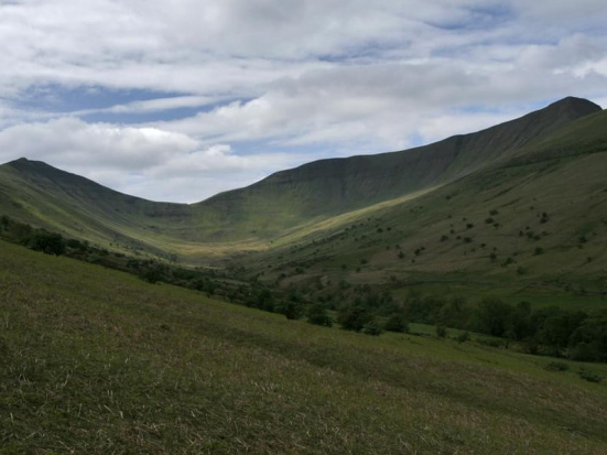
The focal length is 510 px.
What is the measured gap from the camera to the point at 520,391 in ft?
152

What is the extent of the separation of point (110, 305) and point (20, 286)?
7165 mm

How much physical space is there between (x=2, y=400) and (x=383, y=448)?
13.0m

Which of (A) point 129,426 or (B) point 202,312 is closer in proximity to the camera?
(A) point 129,426

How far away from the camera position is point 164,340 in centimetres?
3155

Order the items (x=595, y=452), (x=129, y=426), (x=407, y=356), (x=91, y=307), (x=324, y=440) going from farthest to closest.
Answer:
1. (x=407, y=356)
2. (x=91, y=307)
3. (x=595, y=452)
4. (x=324, y=440)
5. (x=129, y=426)

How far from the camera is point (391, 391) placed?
109ft

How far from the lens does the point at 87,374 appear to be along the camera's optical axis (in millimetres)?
19430

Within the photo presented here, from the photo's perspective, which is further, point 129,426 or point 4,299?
point 4,299

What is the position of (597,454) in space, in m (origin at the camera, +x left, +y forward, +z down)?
(-16.27, 28.37, 12.57)

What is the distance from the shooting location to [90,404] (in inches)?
654

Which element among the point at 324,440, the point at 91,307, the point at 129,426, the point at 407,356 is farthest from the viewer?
the point at 407,356

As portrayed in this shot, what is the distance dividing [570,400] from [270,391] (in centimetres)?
3590

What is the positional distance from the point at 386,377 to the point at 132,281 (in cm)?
4028

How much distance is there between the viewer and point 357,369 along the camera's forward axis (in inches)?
1524

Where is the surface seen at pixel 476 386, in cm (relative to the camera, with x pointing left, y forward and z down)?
(-1491, 4406, 1369)

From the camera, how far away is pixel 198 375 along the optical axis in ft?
79.0

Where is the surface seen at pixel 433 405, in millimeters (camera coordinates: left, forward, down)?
(-8064, 31678, 11084)

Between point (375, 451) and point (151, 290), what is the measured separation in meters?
46.2

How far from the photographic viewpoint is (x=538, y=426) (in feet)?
110

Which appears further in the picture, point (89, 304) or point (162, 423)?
point (89, 304)

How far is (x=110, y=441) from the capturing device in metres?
14.3

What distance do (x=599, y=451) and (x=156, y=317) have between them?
32821 mm
